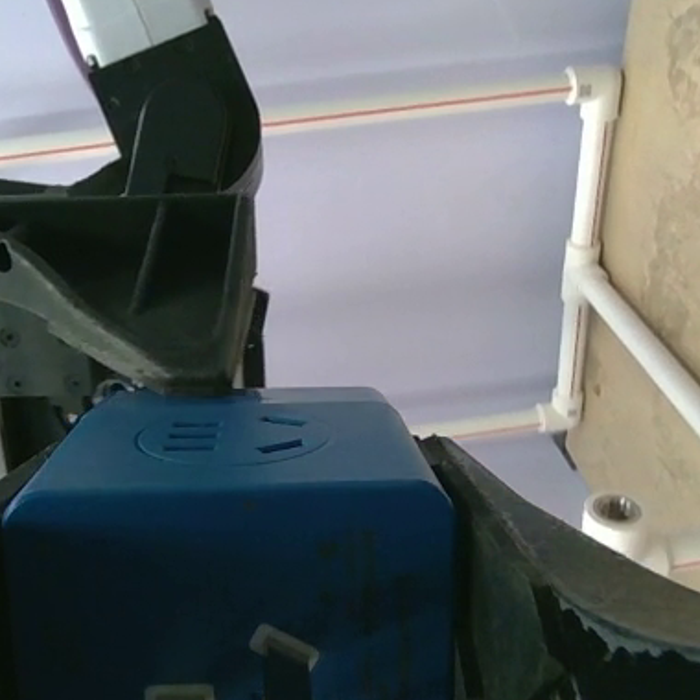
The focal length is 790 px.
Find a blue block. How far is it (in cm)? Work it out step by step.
Pixel: (240, 511)
Endpoints: (10, 576), (452, 576)
Apparent size = 452 - 10 = 442 px
True size ≈ 5.7 cm
Depth = focal length · true size / apparent size = 790 · 5.7 / 442 = 10.2 cm
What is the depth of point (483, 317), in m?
0.917
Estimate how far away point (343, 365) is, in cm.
93.7
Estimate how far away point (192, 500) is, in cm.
10.0
